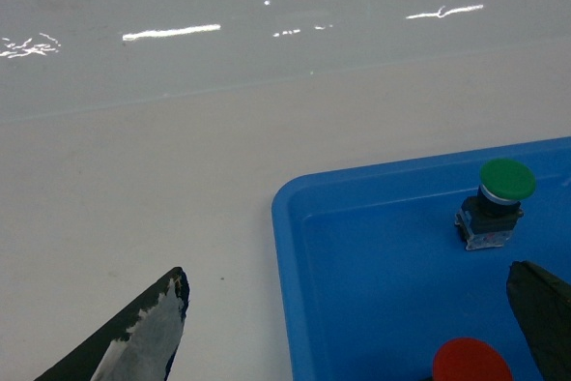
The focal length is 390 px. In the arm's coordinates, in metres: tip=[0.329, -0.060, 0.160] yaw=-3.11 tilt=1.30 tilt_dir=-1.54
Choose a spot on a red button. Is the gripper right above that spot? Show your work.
Red button: at (471, 379)
Spot straight below the gripper: below the picture
Offset right in the picture ~ 0.061 m
Offset up in the picture ~ 0.010 m
Picture right, in the arm's axes = (cos(yaw), sin(yaw)) = (cos(-3.11), sin(-3.11)) = (-1.000, -0.032)
Picture up, in the arm's axes = (-sin(yaw), cos(yaw)) = (0.032, -1.000)
Move = offset right * picture right + offset up * picture up = 0.061 * (-1.000, -0.032) + 0.010 * (0.032, -1.000) = (-0.061, -0.012) m
New position = tip + move = (0.329, -0.060) + (-0.061, -0.012) = (0.268, -0.072) m
Length of the move = sqrt((-0.061)**2 + (-0.012)**2) = 0.062 m
Lined up (within 0.02 m)? 0.062 >= 0.02, so no
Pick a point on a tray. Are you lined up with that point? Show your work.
Tray: at (289, 240)
Spot straight below the gripper: below the picture
Offset right in the picture ~ -0.034 m
Offset up in the picture ~ 0.128 m
Picture right, in the arm's axes = (cos(yaw), sin(yaw)) = (cos(-3.11), sin(-3.11)) = (-1.000, -0.032)
Picture up, in the arm's axes = (-sin(yaw), cos(yaw)) = (0.032, -1.000)
Move = offset right * picture right + offset up * picture up = -0.034 * (-1.000, -0.032) + 0.128 * (0.032, -1.000) = (0.038, -0.127) m
New position = tip + move = (0.329, -0.060) + (0.038, -0.127) = (0.367, -0.187) m
Length of the move = sqrt(0.038**2 + (-0.127)**2) = 0.133 m
Lined up (within 0.02 m)? 0.133 >= 0.02, so no
